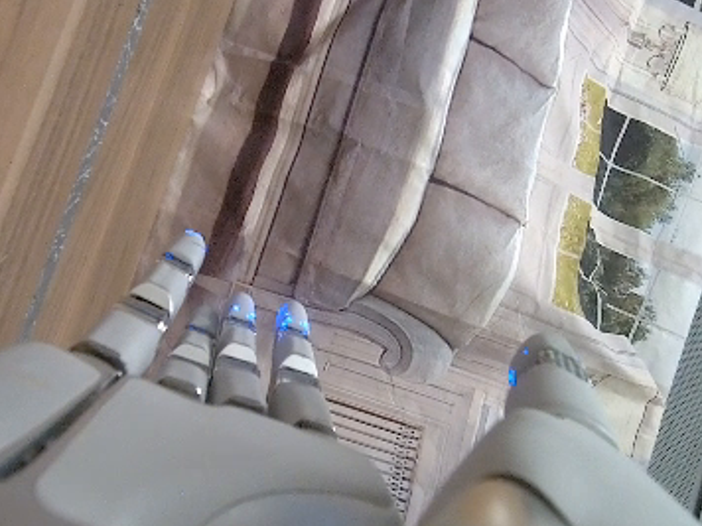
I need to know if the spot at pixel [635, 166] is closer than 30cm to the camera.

no

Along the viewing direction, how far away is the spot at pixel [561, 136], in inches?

It's 26.7in away.

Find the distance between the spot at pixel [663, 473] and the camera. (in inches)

Depth: 54.0in.

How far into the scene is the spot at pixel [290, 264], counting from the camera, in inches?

I'd say 21.1in.

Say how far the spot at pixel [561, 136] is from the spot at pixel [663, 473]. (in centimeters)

Somewhere around 116.9cm.

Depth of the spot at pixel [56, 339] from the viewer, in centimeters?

It's 32.1cm away.

